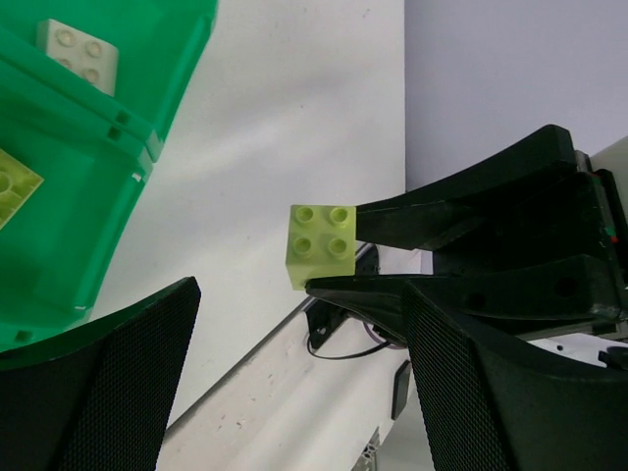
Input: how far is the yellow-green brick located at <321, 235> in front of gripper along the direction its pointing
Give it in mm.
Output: 34
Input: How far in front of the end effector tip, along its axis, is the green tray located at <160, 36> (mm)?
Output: 205
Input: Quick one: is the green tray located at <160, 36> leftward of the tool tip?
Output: Yes.
